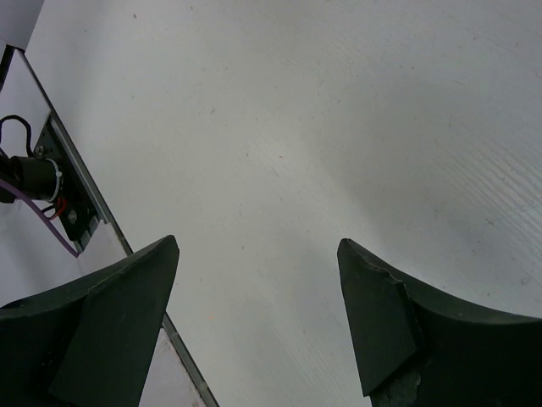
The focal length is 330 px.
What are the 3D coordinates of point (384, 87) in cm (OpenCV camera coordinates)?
(8.6, -9.2, 25.2)

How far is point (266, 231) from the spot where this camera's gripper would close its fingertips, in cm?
15.8

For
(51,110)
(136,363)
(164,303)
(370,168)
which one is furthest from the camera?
(51,110)

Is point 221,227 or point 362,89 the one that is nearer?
point 362,89

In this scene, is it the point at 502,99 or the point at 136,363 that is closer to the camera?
the point at 136,363

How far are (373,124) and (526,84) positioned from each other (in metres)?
0.096

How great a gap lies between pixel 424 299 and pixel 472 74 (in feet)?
0.671

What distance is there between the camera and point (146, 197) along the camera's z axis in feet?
1.318

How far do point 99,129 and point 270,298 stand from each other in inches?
13.60

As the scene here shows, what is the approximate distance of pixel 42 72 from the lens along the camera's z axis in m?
0.561

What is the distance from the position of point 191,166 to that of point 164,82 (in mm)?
113

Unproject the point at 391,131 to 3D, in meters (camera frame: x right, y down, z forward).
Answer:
(0.091, -0.058, 0.248)

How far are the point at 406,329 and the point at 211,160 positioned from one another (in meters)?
0.296

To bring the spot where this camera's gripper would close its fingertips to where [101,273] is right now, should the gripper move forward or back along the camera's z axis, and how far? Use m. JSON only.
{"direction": "back", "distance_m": 0.050}

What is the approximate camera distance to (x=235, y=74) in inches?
13.04

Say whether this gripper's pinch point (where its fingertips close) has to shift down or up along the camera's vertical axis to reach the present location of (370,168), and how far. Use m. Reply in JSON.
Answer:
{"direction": "up", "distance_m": 0.048}

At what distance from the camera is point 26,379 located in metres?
0.061

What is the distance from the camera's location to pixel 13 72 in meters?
0.616

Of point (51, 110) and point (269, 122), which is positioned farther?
point (51, 110)

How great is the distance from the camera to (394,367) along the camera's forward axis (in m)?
0.083

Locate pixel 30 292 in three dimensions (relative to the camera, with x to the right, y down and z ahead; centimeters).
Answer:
(-43.4, 15.2, 59.0)

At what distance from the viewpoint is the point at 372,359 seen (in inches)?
4.00

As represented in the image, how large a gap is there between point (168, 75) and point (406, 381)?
39.6cm

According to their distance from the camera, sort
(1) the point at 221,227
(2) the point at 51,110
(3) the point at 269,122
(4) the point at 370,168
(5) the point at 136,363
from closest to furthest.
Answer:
(5) the point at 136,363 → (4) the point at 370,168 → (3) the point at 269,122 → (1) the point at 221,227 → (2) the point at 51,110

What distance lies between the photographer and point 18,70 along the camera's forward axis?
1.984 feet

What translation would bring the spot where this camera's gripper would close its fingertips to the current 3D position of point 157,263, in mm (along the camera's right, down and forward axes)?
(-36, 4, -27)

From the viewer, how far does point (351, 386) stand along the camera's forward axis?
26.1cm
